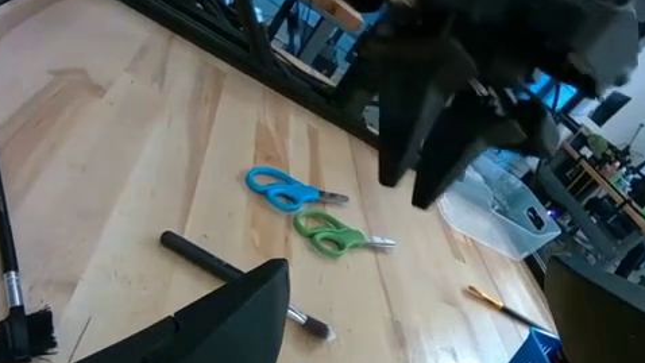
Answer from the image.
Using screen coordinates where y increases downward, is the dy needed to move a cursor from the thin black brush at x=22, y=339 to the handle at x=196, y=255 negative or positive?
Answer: Negative
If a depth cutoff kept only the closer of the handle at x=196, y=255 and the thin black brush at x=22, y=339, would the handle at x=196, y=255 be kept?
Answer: No
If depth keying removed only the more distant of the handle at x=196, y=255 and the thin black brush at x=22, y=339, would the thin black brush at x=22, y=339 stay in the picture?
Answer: Yes
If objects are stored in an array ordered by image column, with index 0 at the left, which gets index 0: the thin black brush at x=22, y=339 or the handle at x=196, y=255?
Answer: The thin black brush
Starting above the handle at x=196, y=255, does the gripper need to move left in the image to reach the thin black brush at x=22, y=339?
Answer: Yes
